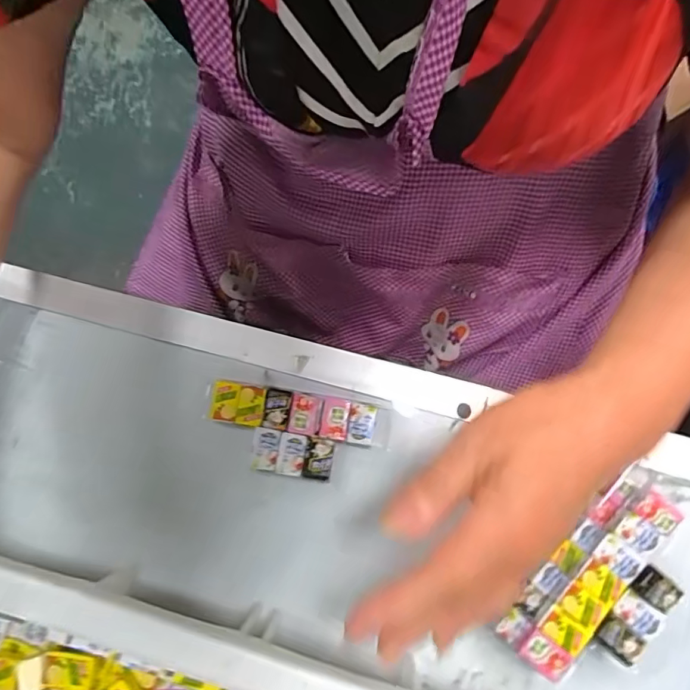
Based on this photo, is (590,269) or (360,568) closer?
(360,568)

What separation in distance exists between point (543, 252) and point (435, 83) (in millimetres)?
168

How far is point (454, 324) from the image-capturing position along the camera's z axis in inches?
15.00

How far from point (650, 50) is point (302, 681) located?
31.2cm

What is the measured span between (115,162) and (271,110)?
99.1 cm

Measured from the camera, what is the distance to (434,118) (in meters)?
0.213

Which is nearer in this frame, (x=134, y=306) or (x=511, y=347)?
(x=134, y=306)

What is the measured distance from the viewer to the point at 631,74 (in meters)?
0.186

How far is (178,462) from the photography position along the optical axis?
0.308 m

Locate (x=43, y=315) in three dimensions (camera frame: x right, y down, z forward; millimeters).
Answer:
(-207, -20, 327)

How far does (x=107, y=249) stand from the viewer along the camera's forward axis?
1.064m

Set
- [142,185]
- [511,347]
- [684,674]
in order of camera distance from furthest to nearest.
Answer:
[142,185], [511,347], [684,674]

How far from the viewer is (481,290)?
34.8cm

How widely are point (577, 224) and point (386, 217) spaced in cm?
12.9

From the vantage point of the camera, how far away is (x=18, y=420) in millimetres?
317

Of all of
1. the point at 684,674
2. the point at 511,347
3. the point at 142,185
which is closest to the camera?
the point at 684,674

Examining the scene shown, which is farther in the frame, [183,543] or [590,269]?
[590,269]

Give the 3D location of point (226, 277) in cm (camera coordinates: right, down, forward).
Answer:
(-10.3, -5.8, 41.1)

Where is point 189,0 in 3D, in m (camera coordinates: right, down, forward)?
(-0.065, -0.143, 0.198)

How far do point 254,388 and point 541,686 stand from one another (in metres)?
0.249

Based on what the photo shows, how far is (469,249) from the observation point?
0.325m

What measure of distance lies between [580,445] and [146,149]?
117.8 centimetres

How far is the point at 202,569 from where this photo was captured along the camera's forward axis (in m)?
0.293
